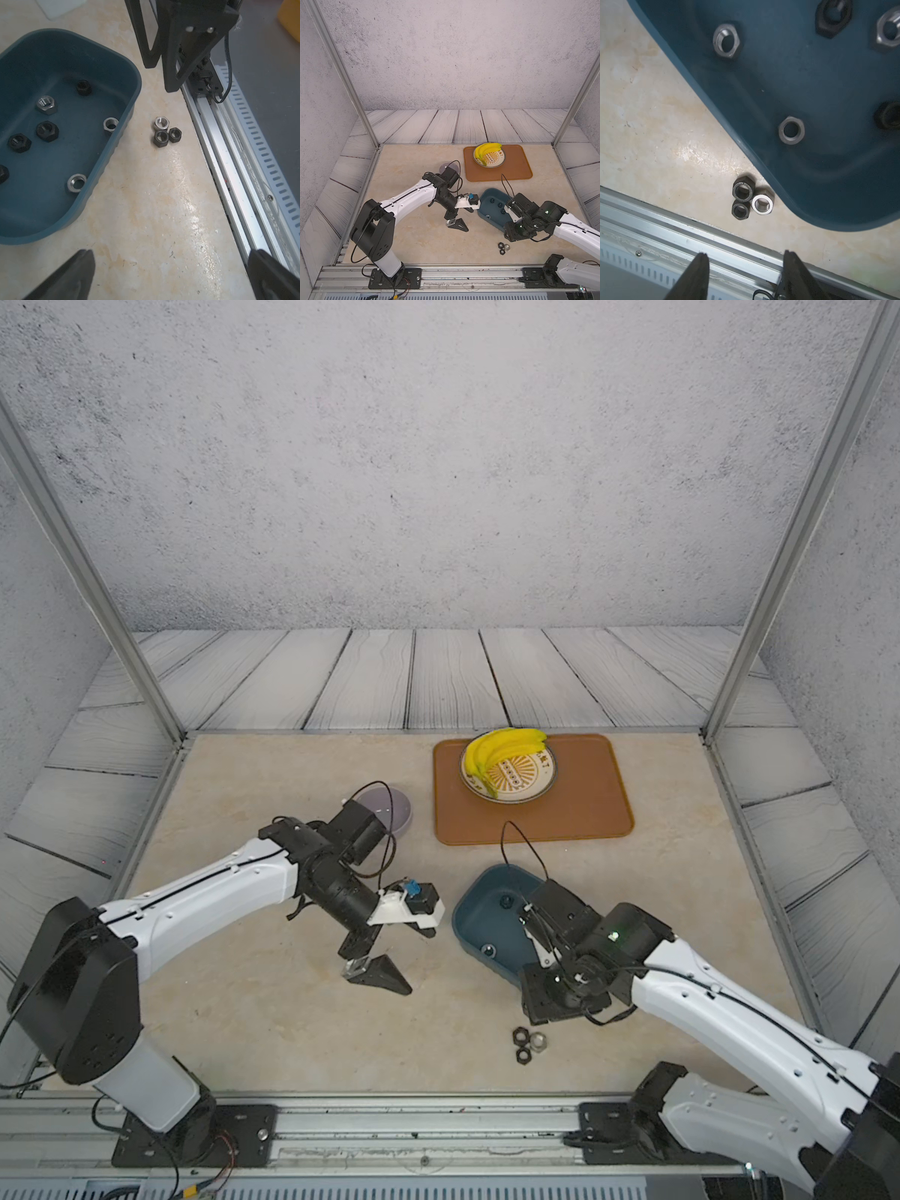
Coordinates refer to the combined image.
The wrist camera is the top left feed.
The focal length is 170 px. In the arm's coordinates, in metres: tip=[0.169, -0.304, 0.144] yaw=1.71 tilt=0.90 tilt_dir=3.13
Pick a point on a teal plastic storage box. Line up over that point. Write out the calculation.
Teal plastic storage box: at (137, 83)
Going straight down, the gripper lands at: (146, 245)
Offset right in the picture ≈ -0.025 m
Offset up in the picture ≈ 0.187 m
Picture right, in the arm's axes = (cos(yaw), sin(yaw)) = (cos(1.71), sin(1.71)) = (-0.139, 0.990)
Picture up, in the arm's axes = (-sin(yaw), cos(yaw)) = (-0.990, -0.139)
Move = offset right × picture right + offset up × picture up = -0.025 × (-0.139, 0.990) + 0.187 × (-0.990, -0.139) = (-0.182, -0.051) m
New position = tip + move = (0.169, -0.304) + (-0.182, -0.051) = (-0.013, -0.355) m
Distance to move = √((-0.182)² + (-0.051)²) = 0.189 m
Lined up before moving (within 0.02 m)? 0.189 ≥ 0.02, so no
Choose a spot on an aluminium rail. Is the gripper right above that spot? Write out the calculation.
Aluminium rail: at (219, 155)
Going straight down, the gripper lands at: (146, 245)
Offset right in the picture ≈ 0.119 m
Offset up in the picture ≈ 0.129 m
Picture right, in the arm's axes = (cos(yaw), sin(yaw)) = (cos(1.71), sin(1.71)) = (-0.139, 0.990)
Picture up, in the arm's axes = (-sin(yaw), cos(yaw)) = (-0.990, -0.139)
Move = offset right × picture right + offset up × picture up = 0.119 × (-0.139, 0.990) + 0.129 × (-0.990, -0.139) = (-0.144, 0.100) m
New position = tip + move = (0.169, -0.304) + (-0.144, 0.100) = (0.025, -0.204) m
Distance to move = √((-0.144)² + 0.100²) = 0.175 m
Lined up (within 0.02 m)? 0.175 ≥ 0.02, so no
